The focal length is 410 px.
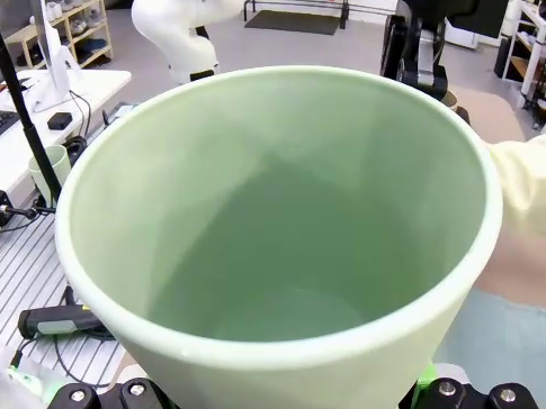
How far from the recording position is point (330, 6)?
3.997 metres

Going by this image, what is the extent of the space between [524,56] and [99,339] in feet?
12.071

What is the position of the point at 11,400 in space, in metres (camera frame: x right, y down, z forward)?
(-0.355, 0.263, 0.424)

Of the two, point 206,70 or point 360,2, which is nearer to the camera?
point 206,70

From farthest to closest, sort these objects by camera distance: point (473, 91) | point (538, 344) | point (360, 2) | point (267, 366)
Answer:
point (360, 2) → point (473, 91) → point (538, 344) → point (267, 366)

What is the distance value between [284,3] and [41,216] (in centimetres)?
403.6

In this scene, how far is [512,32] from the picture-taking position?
9.411 ft

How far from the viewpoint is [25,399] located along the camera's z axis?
0.460 meters

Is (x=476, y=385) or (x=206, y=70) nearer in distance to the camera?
(x=476, y=385)

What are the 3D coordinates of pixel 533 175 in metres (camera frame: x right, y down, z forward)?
(0.279, -0.032, 0.376)

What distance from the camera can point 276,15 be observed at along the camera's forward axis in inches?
162.42

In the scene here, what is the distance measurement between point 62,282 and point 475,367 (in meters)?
0.702

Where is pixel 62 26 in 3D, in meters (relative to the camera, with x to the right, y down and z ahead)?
(-1.703, -1.443, 2.766)

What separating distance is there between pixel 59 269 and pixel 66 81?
52.4cm

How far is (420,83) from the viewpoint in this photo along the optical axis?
208 millimetres

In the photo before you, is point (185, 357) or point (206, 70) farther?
point (206, 70)

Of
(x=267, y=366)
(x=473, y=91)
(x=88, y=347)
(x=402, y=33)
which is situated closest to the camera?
(x=267, y=366)

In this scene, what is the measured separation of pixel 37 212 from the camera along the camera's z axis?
0.762 m

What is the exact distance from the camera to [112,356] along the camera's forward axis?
1.940ft

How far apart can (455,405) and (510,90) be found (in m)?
3.590

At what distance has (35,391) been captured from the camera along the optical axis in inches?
19.98

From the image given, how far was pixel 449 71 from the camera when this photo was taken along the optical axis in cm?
313.4

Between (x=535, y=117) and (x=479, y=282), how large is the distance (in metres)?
2.761
